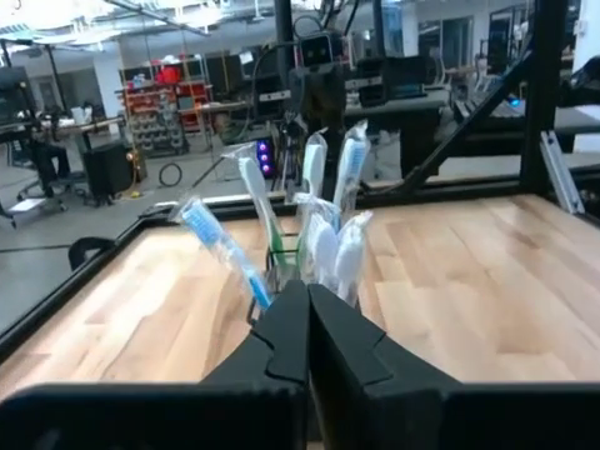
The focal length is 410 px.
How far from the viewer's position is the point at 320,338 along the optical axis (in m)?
0.085

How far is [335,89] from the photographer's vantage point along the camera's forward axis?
1.773 feet

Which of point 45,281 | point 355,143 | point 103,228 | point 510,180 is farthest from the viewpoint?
point 103,228

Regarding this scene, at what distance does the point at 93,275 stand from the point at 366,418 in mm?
607

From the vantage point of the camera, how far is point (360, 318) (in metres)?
0.084

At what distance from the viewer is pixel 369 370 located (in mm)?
64

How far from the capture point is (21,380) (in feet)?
1.241

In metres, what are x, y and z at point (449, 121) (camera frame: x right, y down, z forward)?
(0.363, -0.252, 1.020)

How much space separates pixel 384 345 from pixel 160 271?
55.3 cm

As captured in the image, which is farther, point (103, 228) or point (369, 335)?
point (103, 228)

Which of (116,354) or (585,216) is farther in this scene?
(585,216)

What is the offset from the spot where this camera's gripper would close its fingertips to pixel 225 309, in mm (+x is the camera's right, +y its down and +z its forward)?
(-90, 80, 364)

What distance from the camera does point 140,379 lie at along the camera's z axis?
1.221ft

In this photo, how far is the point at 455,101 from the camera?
3.520 feet

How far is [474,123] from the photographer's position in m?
0.723

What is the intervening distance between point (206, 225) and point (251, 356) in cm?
22.3

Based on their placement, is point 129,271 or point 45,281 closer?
point 129,271

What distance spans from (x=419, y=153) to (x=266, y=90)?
0.512 m

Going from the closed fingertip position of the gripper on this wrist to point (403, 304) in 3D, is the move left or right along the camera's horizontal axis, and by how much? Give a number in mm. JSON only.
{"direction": "right", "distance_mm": 113}

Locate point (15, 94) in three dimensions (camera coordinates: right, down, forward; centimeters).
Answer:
(-215.1, -98.9, 288.5)

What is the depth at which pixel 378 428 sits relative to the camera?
5.7 centimetres

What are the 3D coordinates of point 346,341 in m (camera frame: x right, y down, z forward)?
(0.008, 0.021, 0.073)

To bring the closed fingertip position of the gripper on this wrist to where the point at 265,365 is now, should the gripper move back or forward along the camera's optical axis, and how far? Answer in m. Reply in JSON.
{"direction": "back", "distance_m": 0.047}

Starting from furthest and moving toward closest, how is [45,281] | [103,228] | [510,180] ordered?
[103,228] → [45,281] → [510,180]

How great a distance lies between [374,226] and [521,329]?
29.5 cm

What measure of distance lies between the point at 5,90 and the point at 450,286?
11.486 feet

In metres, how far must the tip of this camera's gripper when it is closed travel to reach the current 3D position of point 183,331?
0.367
